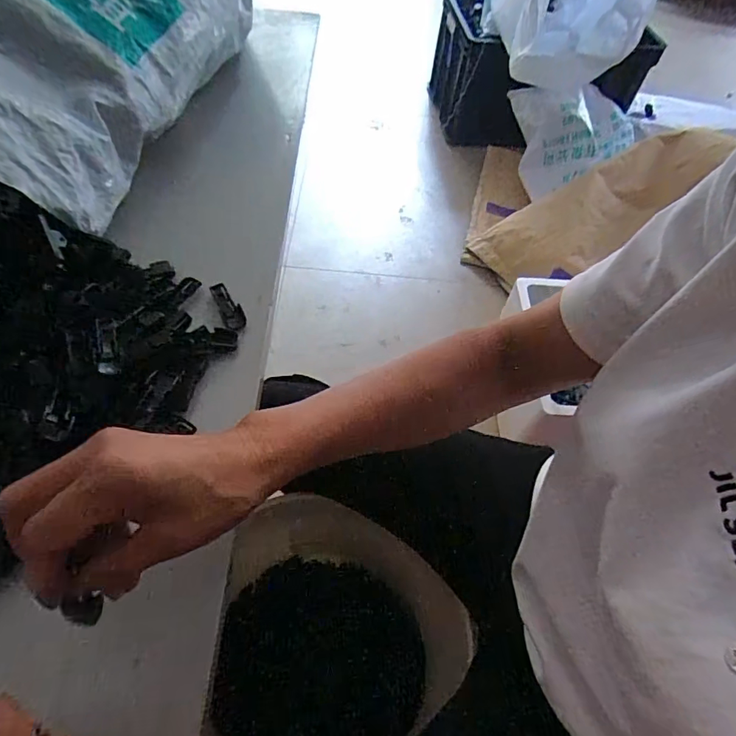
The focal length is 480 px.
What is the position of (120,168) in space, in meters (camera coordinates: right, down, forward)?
(-0.239, -0.192, 0.464)

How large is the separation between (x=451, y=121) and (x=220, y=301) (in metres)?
1.484

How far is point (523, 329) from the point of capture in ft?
1.132

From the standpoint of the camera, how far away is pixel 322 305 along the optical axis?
1204mm

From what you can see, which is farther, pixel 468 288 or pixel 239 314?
pixel 468 288

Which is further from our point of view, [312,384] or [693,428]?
[312,384]

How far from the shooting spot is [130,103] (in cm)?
45.4

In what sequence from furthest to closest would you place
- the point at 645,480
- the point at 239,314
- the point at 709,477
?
the point at 239,314
the point at 645,480
the point at 709,477

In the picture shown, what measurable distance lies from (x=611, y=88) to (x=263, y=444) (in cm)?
160.2

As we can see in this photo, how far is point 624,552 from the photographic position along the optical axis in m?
0.253

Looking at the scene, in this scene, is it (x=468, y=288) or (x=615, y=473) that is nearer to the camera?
(x=615, y=473)

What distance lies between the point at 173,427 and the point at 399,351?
0.803 meters

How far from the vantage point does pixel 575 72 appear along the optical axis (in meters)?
1.304

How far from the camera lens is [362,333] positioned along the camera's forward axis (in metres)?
1.171

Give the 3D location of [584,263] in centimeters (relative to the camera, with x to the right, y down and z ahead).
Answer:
(52.6, -25.5, 117.0)

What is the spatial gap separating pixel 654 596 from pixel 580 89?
4.941ft

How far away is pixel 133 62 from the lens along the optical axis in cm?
46.3

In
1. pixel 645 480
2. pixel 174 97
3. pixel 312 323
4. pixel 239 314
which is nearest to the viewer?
pixel 645 480

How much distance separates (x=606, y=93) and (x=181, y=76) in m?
1.366

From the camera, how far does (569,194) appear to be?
1.274m

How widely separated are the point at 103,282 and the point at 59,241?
4.3cm

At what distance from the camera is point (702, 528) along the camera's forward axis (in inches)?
8.84

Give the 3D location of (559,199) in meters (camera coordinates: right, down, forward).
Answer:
(0.501, -0.440, 1.262)
